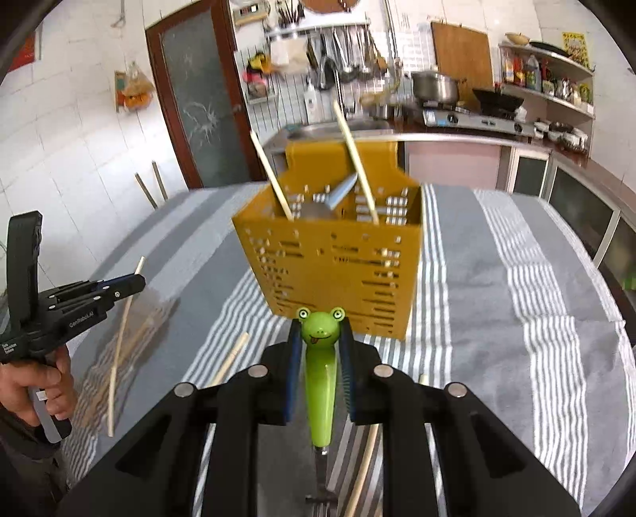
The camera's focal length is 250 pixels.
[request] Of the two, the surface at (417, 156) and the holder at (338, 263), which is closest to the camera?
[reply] Closer: the holder at (338, 263)
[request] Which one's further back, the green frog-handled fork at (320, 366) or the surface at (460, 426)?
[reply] The green frog-handled fork at (320, 366) is more distant.
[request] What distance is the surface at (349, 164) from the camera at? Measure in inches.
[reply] Its depth is about 8.1 in.
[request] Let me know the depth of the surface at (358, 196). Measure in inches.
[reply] The camera is 8.7 in from the surface at (358, 196).
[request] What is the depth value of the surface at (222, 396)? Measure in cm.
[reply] 6.3 cm, roughly.
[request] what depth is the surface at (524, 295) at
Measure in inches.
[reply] Estimated at 8.5 in.
